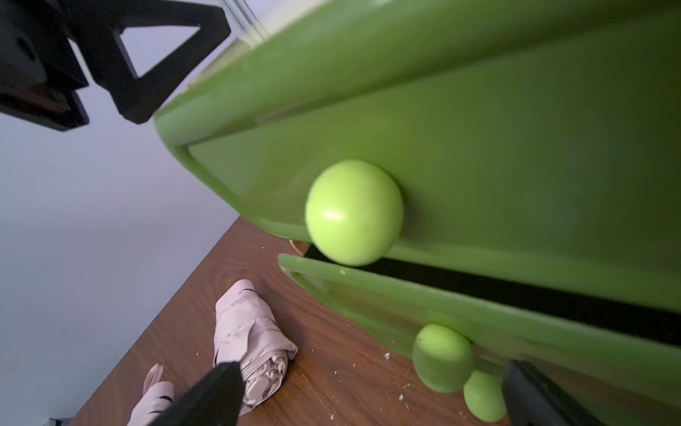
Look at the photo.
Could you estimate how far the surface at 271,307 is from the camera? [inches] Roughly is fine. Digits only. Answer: 15
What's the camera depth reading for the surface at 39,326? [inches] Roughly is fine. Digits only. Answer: 20
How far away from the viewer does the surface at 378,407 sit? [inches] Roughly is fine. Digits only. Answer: 9
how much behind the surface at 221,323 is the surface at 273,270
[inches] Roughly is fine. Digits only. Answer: 4
